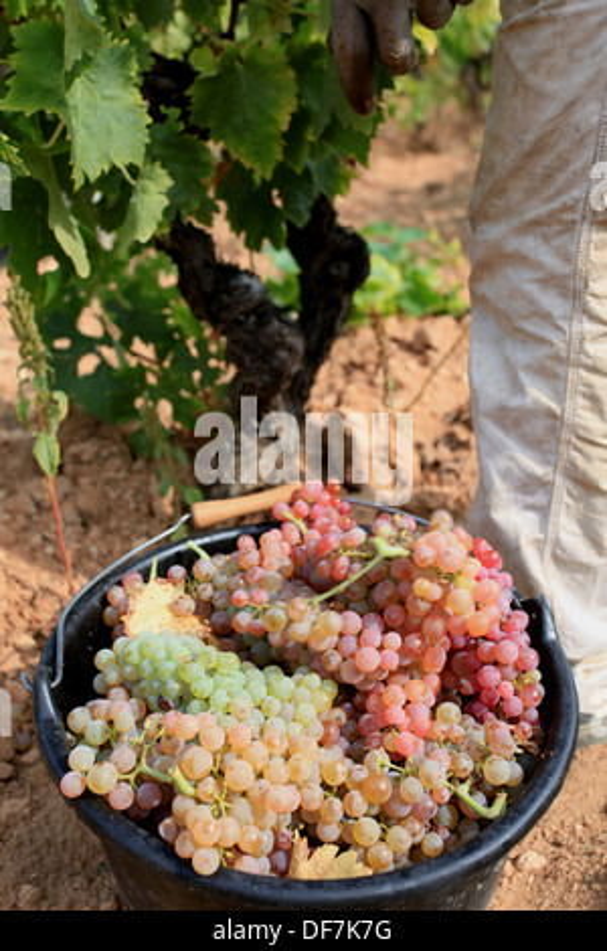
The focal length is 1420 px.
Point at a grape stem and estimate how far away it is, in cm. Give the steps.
Pixel: (365, 569)
Endpoints: (312, 603), (397, 545)
Span in the image = √((397 − 312)² + (603 − 545)²) = 103 px
Actual span ≈ 6.6 cm
Distance from the camera = focal length × actual span ÷ span in the image = 1420 × 6.6 ÷ 103 = 91.0 cm
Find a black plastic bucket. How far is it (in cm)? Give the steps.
Pixel: (266, 893)
Endpoints: (39, 735), (525, 832)
Span in the image = √((525 − 39)² + (832 − 735)²) = 496 px
Actual span ≈ 29.9 cm
Distance from the camera = focal length × actual span ÷ span in the image = 1420 × 29.9 ÷ 496 = 85.6 cm
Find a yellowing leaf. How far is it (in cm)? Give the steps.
Pixel: (326, 862)
Endpoints: (292, 858), (371, 871)
Span in the image = √((371 − 292)² + (871 − 858)²) = 80 px
Actual span ≈ 4.8 cm
Distance from the camera = focal length × actual span ÷ span in the image = 1420 × 4.8 ÷ 80 = 85.2 cm
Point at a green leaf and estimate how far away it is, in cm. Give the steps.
Pixel: (106, 116)
Endpoints: (94, 181), (116, 45)
Span in the image = √((116 − 94)² + (181 − 45)²) = 138 px
Actual span ≈ 10.5 cm
Distance from the camera = focal length × actual span ÷ span in the image = 1420 × 10.5 ÷ 138 = 108.0 cm
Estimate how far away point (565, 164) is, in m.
1.047
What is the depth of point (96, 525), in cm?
147.7
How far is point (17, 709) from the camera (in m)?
1.234
